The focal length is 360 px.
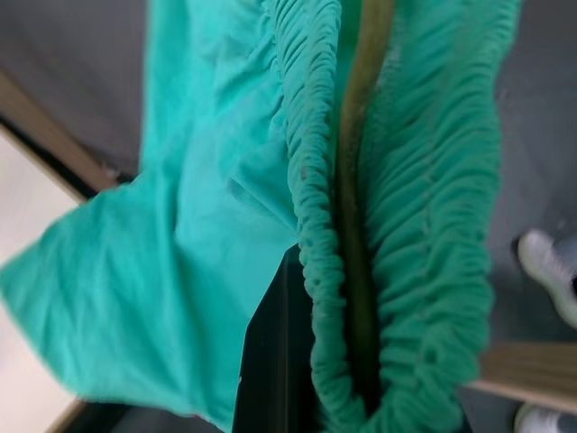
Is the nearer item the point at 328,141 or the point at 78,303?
the point at 328,141

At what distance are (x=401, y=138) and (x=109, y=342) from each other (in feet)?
0.538

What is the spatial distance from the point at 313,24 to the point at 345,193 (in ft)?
0.132

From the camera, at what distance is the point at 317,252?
64 millimetres

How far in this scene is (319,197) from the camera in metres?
0.065

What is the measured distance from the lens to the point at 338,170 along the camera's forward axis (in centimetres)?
6.7

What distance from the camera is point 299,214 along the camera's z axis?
6.6 centimetres

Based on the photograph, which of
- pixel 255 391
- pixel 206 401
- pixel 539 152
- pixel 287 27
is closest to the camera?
pixel 255 391

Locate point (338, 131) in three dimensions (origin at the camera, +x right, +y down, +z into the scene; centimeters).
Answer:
(1.0, -1.6, 6.7)

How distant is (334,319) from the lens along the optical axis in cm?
6.3

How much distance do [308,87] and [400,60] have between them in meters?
0.018

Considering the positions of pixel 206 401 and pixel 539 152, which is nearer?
pixel 206 401

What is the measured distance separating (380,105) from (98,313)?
0.166 m

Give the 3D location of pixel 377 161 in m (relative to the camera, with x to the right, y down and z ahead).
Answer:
(0.017, -0.010, 0.066)

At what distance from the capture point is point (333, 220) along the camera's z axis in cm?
6.6

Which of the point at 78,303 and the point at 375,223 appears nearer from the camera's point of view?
the point at 375,223

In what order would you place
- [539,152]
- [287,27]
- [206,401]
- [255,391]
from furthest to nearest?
[539,152]
[206,401]
[287,27]
[255,391]

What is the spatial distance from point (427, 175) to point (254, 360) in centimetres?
4.4

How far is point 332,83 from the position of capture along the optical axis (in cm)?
6.8

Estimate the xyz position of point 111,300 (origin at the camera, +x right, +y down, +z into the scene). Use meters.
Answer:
(-0.086, 0.041, 0.172)

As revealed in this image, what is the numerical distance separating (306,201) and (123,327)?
0.464 feet

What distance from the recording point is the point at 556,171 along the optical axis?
862 millimetres

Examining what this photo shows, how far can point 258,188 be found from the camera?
10.0cm
